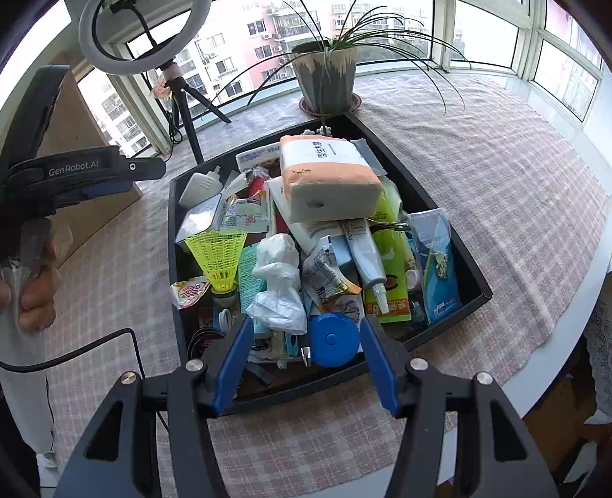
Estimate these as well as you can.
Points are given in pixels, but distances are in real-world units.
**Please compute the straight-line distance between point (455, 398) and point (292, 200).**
approx. 177mm

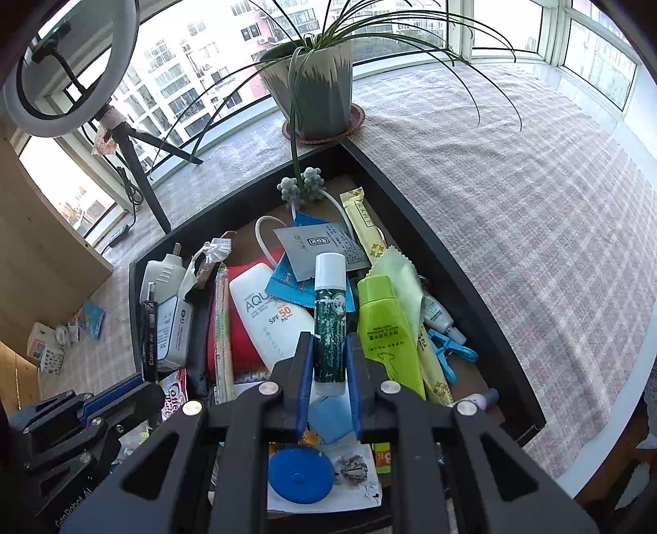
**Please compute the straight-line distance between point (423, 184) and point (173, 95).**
approx. 461mm

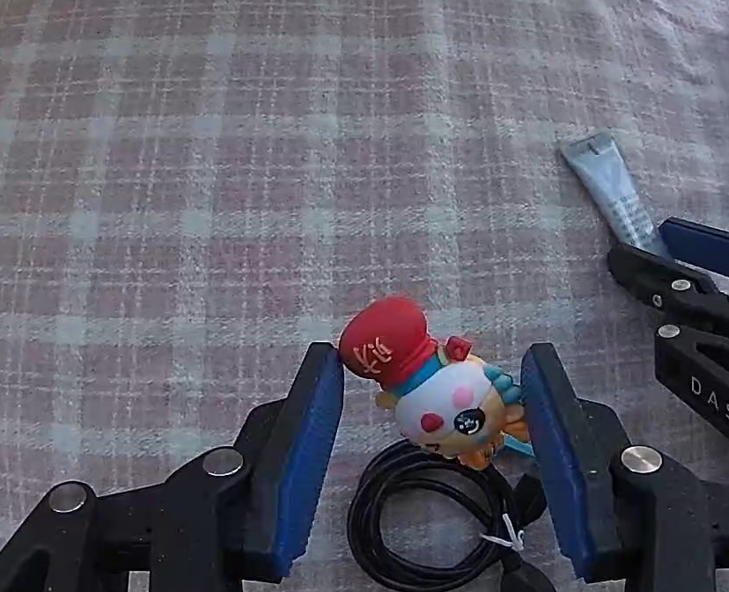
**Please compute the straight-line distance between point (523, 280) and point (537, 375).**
approx. 107mm

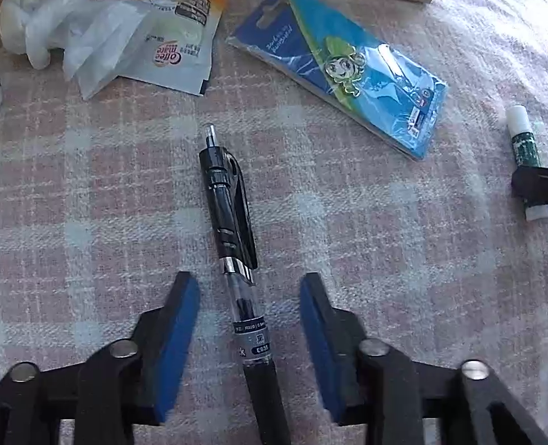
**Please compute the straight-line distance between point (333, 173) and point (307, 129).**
approx. 22mm

